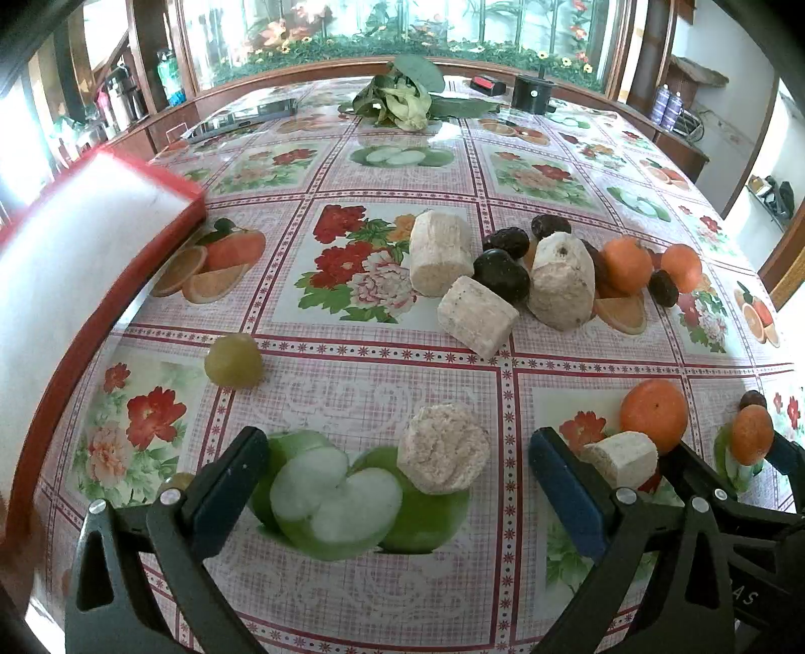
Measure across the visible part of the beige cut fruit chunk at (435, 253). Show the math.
Physical size ≈ 2.7 cm
Endpoints: (409, 254), (470, 252)
Size in pixels = √((470 - 409)² + (254 - 252)²) = 61 px
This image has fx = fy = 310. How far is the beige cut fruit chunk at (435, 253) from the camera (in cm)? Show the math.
Distance from the camera = focal length × physical size / size in pixels = 310 × 2.7 / 61 = 13.7 cm
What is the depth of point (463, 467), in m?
0.09
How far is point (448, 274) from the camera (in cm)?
13.0
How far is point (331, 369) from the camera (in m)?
0.13
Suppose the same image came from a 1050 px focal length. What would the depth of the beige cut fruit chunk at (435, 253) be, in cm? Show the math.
Distance from the camera = focal length × physical size / size in pixels = 1050 × 2.7 / 61 = 46.5 cm
